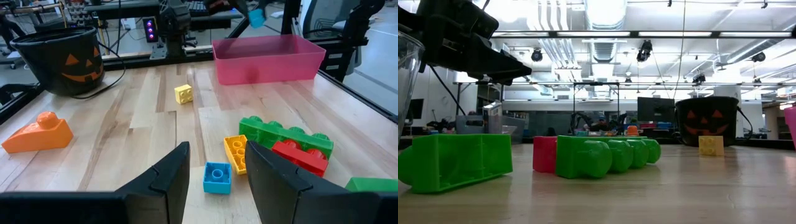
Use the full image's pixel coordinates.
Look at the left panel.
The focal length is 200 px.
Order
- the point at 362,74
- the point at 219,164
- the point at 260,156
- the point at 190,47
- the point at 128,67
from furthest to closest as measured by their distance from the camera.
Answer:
the point at 362,74 → the point at 190,47 → the point at 128,67 → the point at 219,164 → the point at 260,156

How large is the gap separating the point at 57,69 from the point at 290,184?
1.695 ft

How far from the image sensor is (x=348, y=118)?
34.6cm

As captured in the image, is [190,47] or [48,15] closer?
[190,47]

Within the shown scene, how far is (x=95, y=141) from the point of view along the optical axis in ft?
1.112

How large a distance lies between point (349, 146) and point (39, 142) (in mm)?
476

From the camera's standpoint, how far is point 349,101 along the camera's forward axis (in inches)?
15.29

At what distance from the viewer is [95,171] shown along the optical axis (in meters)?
0.283

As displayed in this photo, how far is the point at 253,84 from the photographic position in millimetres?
480

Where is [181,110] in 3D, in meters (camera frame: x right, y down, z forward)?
(-0.038, -0.008, 0.406)

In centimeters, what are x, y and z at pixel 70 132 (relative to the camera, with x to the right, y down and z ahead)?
(-22.5, 3.3, 34.6)

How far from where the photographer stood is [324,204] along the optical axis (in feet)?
0.159

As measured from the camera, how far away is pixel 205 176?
23.6 centimetres

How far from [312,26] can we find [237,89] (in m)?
1.587

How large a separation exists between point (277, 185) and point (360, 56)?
69.36 inches

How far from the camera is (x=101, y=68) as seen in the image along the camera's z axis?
520 millimetres

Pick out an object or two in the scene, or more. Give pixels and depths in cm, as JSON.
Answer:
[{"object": "green brick", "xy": [286, 134], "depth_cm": 27.6}, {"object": "orange brick", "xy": [236, 152], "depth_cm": 26.8}, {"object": "small blue brick", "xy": [217, 177], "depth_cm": 23.2}]

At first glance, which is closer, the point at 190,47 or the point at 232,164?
the point at 232,164
